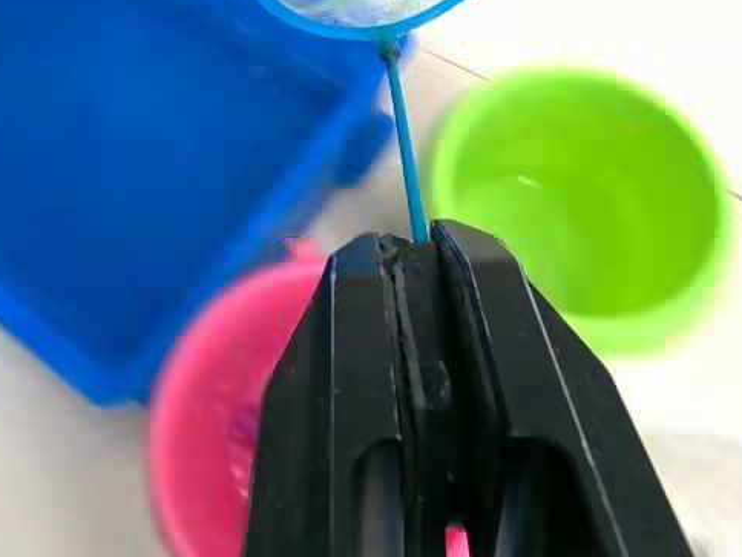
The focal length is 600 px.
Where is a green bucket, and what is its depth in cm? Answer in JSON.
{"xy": [566, 163], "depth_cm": 28.1}
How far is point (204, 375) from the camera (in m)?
0.202
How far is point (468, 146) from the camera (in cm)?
25.3
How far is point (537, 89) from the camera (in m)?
0.255
